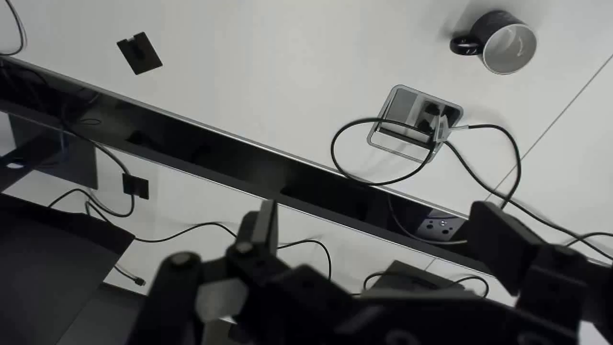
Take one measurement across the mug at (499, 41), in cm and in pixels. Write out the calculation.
Real size ≈ 11.9 cm
Edge pixels: (471, 27), (532, 58)
Size in pixels = sqrt((532 - 471)^2 + (58 - 27)^2) = 68 px
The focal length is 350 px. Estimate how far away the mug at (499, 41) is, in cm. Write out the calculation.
Distance = focal length * real size / size in pixels = 350 * 11.9 / 68 = 61.2 cm
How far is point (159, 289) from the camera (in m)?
0.094
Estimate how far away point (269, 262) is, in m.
0.108
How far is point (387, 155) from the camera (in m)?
0.839
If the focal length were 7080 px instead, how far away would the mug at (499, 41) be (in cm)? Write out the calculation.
Distance = focal length * real size / size in pixels = 7080 * 11.9 / 68 = 1239.0 cm
